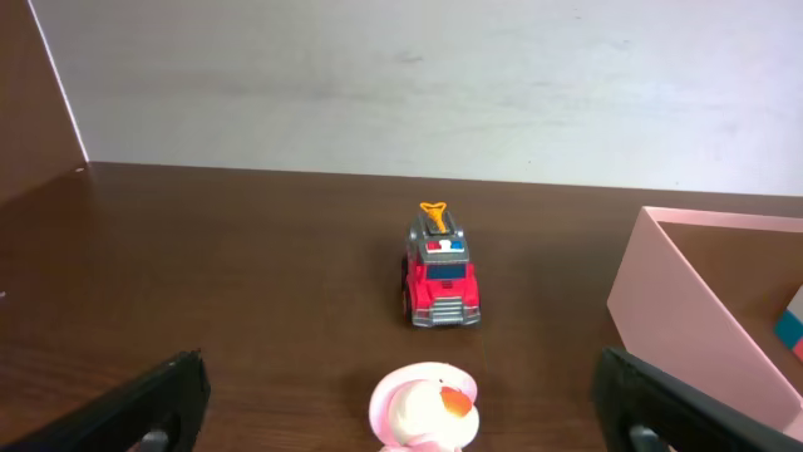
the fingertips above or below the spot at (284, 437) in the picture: above
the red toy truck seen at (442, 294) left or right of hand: right
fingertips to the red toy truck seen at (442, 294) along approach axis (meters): 0.21
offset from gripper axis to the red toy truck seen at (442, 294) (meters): right by 0.03; down by 0.12
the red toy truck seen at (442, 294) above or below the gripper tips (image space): above
